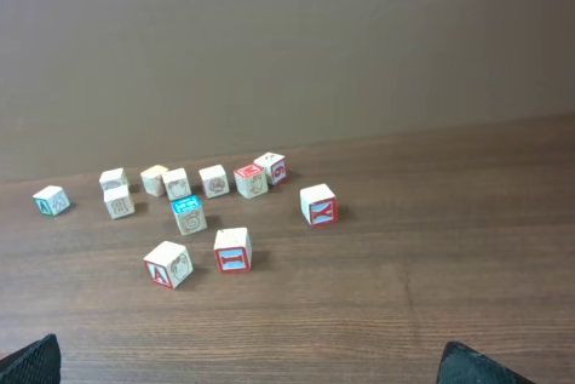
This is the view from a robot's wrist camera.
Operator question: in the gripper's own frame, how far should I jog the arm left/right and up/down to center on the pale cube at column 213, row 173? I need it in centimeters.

4.8 centimeters to the left and 8.6 centimeters down

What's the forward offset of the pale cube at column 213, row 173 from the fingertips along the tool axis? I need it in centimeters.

40.4 centimeters

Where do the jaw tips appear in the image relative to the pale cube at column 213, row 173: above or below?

below

